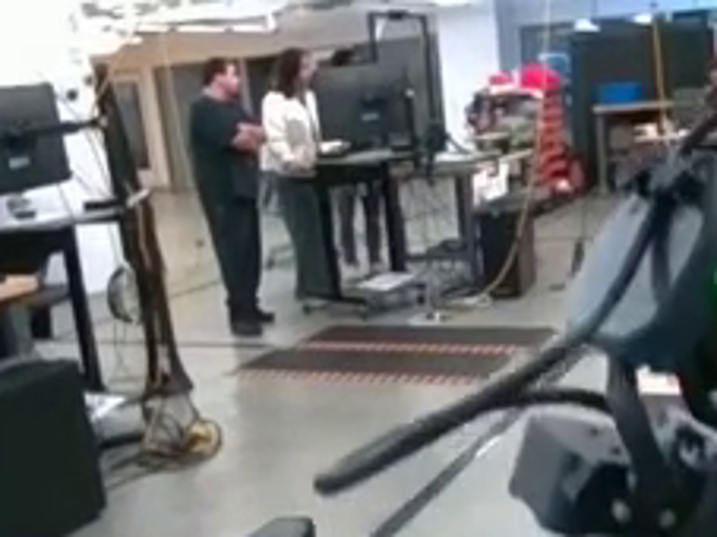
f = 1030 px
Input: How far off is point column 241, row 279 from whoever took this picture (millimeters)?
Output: Approximately 5935 mm.
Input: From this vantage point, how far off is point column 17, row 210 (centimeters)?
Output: Approximately 401.0 cm.
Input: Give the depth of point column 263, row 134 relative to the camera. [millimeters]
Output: Approximately 5810 mm.
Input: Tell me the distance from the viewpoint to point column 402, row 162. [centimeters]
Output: Approximately 612.8 cm.
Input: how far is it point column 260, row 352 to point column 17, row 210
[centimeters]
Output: Approximately 205.9 cm.
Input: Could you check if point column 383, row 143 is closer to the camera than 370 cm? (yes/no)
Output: No.
